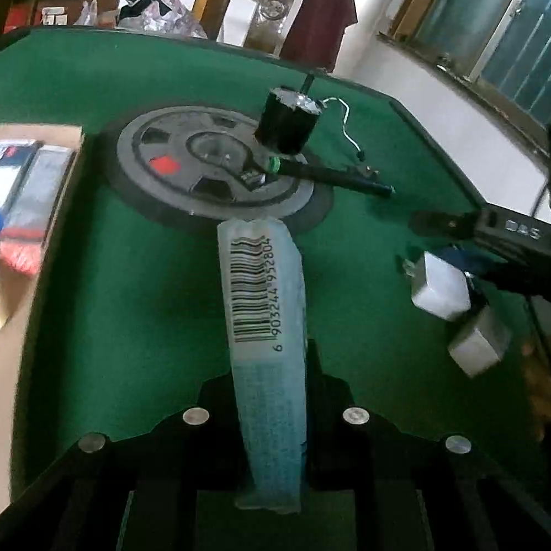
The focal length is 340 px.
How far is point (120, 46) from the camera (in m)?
0.43
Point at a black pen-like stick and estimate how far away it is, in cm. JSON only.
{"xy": [330, 174], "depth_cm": 32.4}
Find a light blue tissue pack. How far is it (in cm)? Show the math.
Location: (263, 311)
Edge pixels: (231, 368), (306, 363)
Size in the image = √((306 - 231)² + (368 - 363)²) = 75 px
Real size ≈ 1.7 cm
Distance from the camera = focal length · real size / size in the image = 340 · 1.7 / 75 = 7.7 cm
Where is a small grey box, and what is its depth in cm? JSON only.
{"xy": [478, 345], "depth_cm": 21.2}
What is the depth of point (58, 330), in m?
0.15
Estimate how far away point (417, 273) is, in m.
0.27
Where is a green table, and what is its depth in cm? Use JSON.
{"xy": [136, 290], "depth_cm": 18.4}
